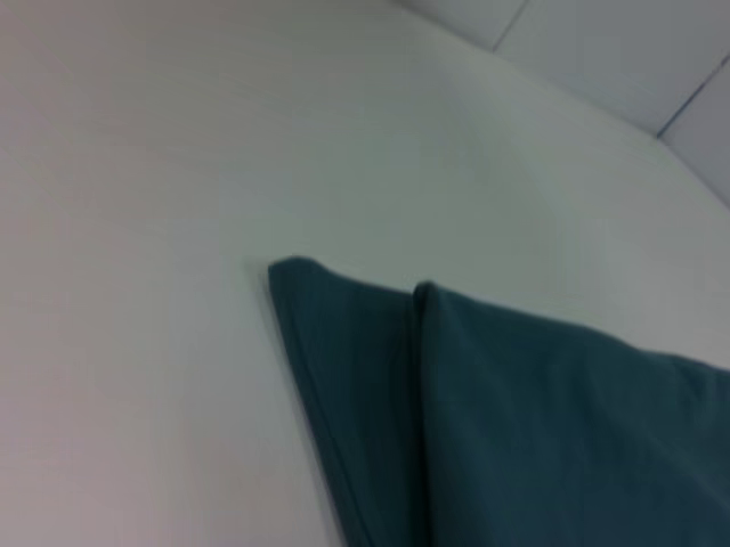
Q1. Tell me the distance from the viewpoint to the spot at pixel (x=640, y=100).
A1. 44.6 in.

Q2. Which is farther away in this picture, the blue shirt @ (x=513, y=422) or the spot at pixel (x=695, y=359)?
A2. The spot at pixel (x=695, y=359).

Q3. What's the depth of the spot at pixel (x=178, y=186) in this frame?
A3. 13.7 in.

Q4. Which one is less deep in the scene, the spot at pixel (x=704, y=403) or the spot at pixel (x=224, y=353)?
A4. The spot at pixel (x=224, y=353).

Q5. I'm trying to figure out if the spot at pixel (x=323, y=71) or the spot at pixel (x=395, y=468) is closer to the camera. Which?
A5. The spot at pixel (x=395, y=468).

